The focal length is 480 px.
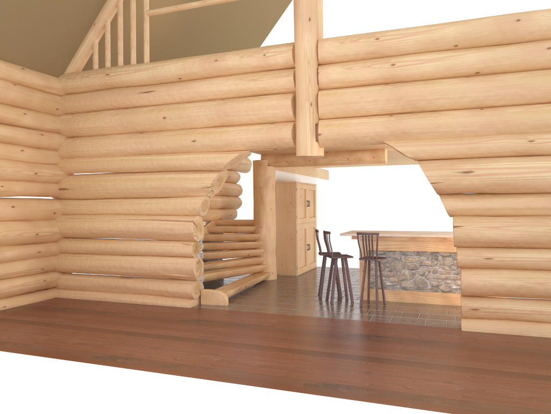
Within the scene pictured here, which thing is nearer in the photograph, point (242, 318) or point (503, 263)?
point (503, 263)

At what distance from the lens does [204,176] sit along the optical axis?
8.52m

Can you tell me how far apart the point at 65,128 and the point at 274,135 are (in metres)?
4.46

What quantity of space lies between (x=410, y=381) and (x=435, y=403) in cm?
55

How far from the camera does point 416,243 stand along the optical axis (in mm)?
8728

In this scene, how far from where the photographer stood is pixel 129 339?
6.46 meters

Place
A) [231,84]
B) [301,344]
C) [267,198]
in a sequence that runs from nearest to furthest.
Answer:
[301,344] < [231,84] < [267,198]

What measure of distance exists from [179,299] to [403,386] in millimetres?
4907

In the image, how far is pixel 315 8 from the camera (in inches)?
303

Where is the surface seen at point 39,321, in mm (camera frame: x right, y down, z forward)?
(-3752, 1806, 7571)

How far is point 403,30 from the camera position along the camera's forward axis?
724cm

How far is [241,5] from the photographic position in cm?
1255

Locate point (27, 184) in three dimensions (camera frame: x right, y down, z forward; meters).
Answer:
(-4.65, -0.42, 8.96)

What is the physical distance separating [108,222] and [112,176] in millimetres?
921

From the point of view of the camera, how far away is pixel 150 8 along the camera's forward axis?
10.2 m

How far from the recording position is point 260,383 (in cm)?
485

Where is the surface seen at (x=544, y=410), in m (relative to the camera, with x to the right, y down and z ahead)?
(2.35, 1.77, 4.17)

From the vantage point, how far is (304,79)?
25.0ft

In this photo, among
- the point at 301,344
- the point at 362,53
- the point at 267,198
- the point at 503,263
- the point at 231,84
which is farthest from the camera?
the point at 267,198

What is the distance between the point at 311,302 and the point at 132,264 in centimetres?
342

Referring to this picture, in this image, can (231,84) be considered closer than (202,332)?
No

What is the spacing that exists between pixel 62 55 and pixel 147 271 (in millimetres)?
4548

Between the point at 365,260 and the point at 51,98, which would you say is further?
the point at 51,98
